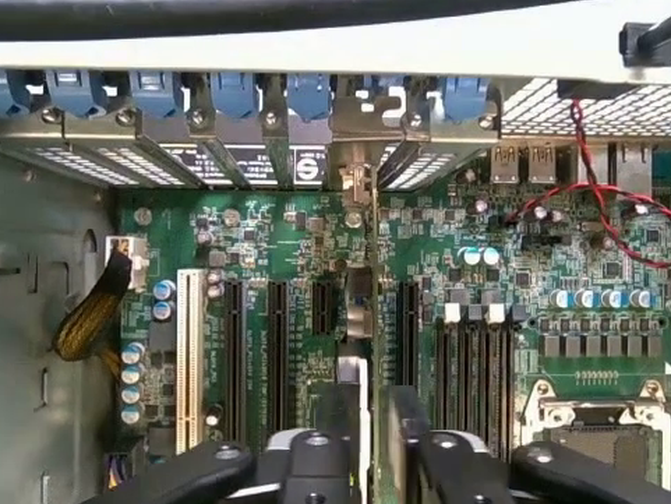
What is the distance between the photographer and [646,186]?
243mm

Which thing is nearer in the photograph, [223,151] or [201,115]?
[201,115]

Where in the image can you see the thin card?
(366, 475)

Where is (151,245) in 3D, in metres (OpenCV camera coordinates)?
(-0.087, -0.003, 0.259)

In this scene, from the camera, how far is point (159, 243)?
0.851 feet

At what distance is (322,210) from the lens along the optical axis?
0.870ft

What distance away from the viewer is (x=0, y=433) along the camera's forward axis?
170 mm

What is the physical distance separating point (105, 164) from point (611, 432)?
258 mm

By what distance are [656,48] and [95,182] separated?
0.20 m

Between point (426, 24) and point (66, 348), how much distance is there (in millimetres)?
161

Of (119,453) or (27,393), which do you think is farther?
(119,453)

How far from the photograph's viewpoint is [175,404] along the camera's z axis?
0.26 metres

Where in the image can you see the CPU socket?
(594,425)

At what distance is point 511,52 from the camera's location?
0.11m

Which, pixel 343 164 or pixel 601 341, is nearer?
pixel 343 164

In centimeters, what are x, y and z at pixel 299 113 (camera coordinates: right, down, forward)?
(-1.0, -3.7, 14.7)

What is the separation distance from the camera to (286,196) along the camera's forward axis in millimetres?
265

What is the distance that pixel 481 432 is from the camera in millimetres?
262

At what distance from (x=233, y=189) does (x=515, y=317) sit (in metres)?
0.14
